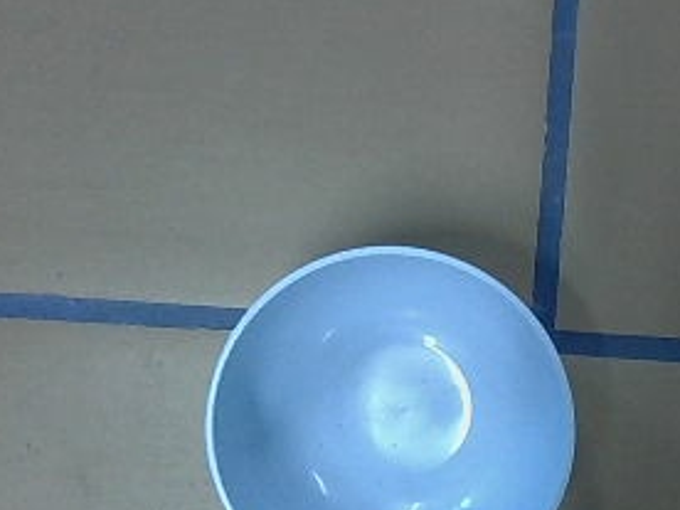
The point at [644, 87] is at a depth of 45.1 cm.
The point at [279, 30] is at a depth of 47.5 cm.
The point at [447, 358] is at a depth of 46.1 cm.
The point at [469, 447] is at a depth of 46.0 cm.
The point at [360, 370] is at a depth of 46.6 cm.
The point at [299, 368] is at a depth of 45.6 cm.
